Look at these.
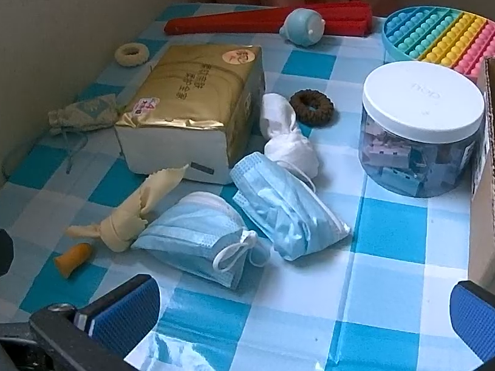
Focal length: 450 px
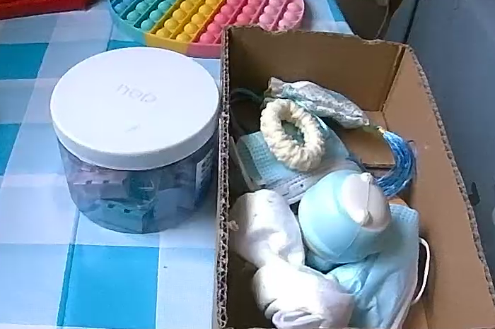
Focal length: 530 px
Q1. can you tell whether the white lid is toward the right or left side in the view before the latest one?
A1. right

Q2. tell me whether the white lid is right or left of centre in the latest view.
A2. left

